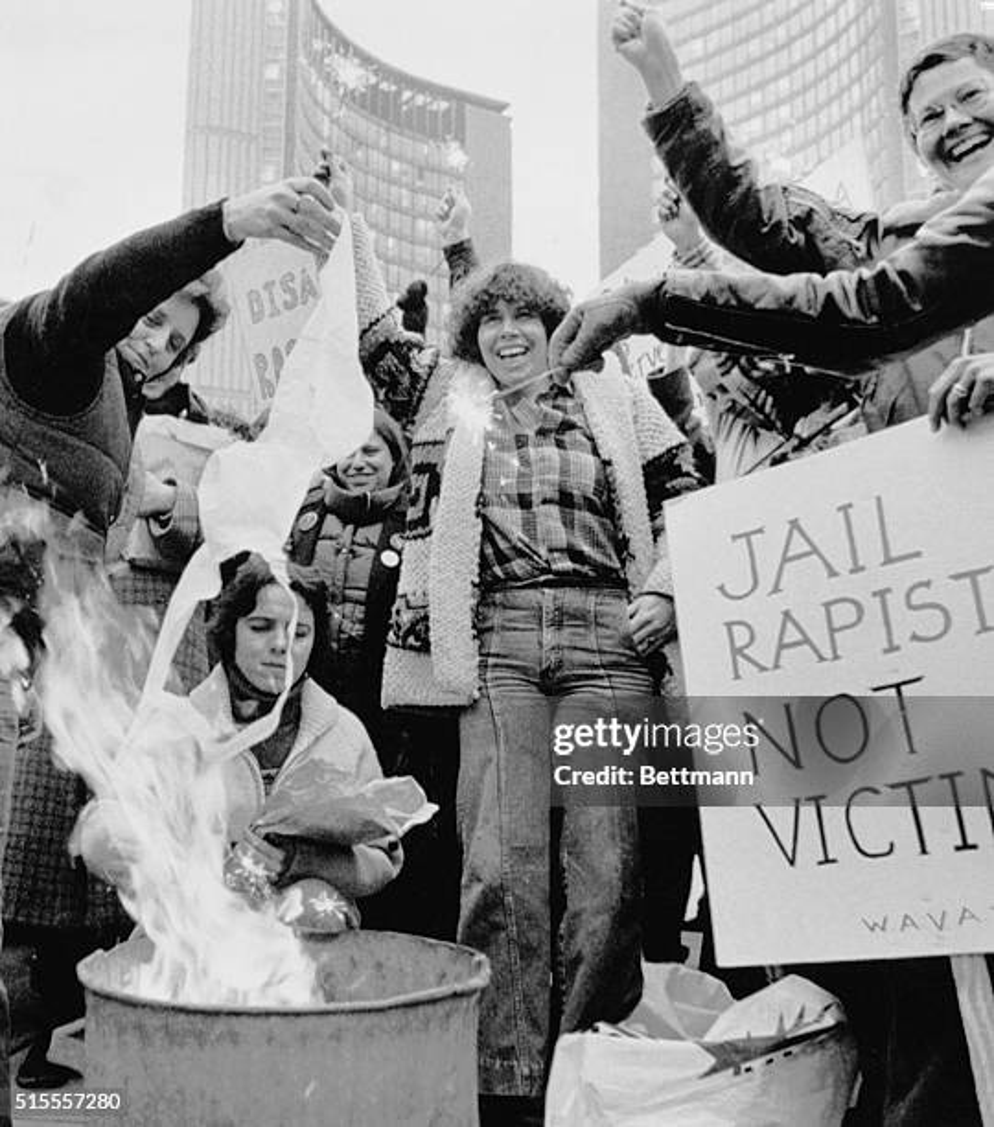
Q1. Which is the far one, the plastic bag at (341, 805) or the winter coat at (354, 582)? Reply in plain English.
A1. The winter coat is further.

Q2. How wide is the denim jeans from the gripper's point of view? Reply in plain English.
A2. Roughly 0.33 m.

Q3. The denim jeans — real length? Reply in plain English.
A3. around 0.95 m

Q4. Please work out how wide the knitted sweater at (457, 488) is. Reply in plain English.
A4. roughly 0.50 m

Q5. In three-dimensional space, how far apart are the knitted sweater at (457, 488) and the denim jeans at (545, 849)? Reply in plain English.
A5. Around 0.73 m, point to point.

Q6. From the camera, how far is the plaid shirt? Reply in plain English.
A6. Depth: 3.61 m.

